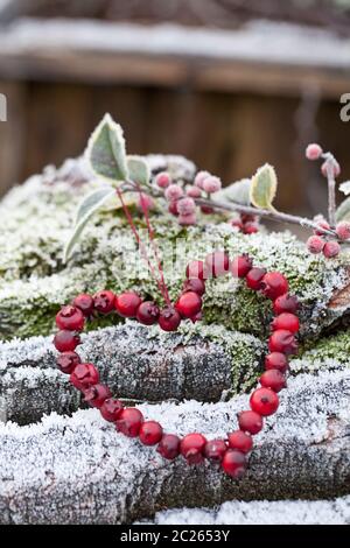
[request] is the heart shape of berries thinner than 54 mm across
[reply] no
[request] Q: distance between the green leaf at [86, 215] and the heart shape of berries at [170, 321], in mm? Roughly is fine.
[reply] about 71 mm
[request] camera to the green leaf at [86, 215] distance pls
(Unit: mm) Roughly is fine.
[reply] about 534 mm
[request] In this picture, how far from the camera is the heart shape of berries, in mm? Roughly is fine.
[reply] about 500 mm
